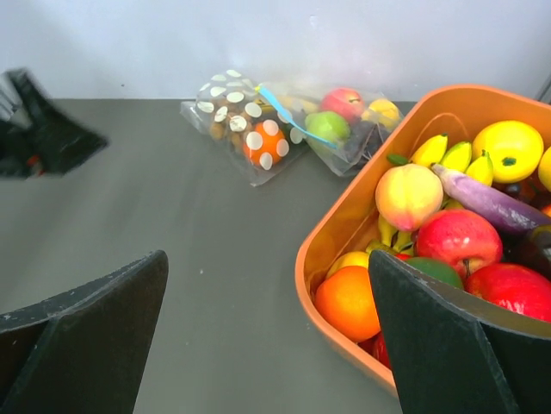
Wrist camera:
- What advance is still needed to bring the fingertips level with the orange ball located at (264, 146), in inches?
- Looks like 14.2in.
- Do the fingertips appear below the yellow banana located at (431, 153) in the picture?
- Yes.
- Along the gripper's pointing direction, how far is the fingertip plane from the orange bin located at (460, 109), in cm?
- 32.4cm ahead.
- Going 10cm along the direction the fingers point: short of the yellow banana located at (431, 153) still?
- Yes.
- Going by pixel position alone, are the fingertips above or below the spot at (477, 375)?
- In the picture, the fingertips are above the spot at (477, 375).
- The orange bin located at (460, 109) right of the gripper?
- Yes.
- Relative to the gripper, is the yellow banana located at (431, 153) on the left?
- No.
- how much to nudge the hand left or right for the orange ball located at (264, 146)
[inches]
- Best guess: 0.5in left.
